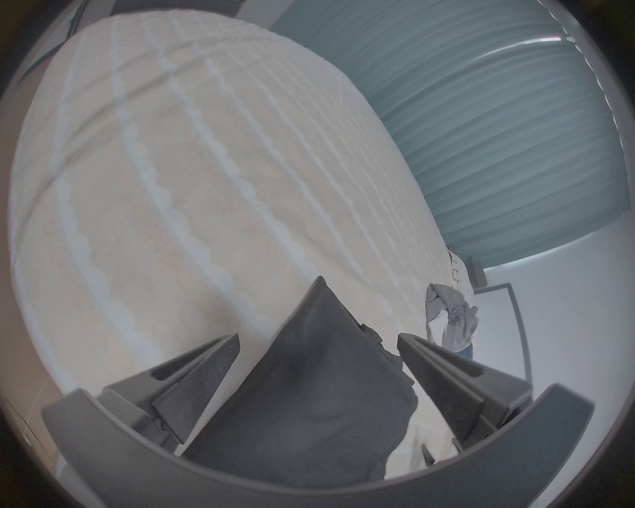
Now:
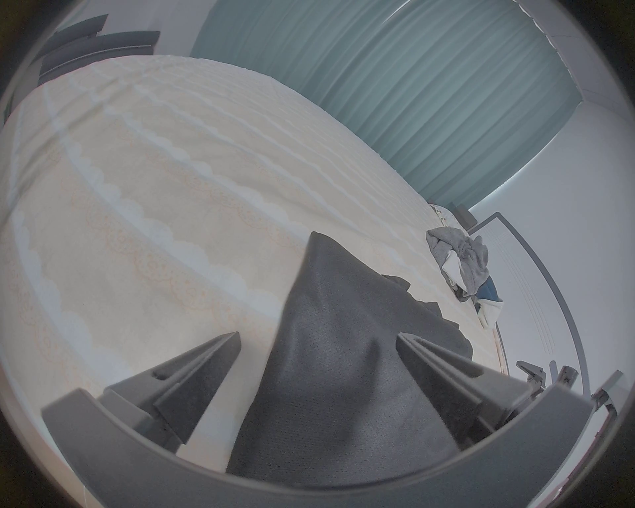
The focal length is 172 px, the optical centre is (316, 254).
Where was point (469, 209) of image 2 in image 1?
[484, 269]
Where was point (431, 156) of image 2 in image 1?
[469, 205]
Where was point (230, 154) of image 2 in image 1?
[275, 178]
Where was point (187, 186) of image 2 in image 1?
[230, 209]
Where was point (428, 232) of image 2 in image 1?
[430, 285]
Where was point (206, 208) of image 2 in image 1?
[242, 237]
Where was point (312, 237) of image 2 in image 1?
[316, 282]
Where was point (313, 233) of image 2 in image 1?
[319, 278]
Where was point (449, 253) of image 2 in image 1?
[441, 312]
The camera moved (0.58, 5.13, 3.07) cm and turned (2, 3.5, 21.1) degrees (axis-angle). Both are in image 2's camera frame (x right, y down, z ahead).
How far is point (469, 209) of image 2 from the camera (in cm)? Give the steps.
In image 1: (484, 269)
Lens distortion: too large to triangulate
Depth ≈ 134.7 cm
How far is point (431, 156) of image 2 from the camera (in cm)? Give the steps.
In image 1: (469, 205)
Lens distortion: too large to triangulate
Depth ≈ 117.9 cm
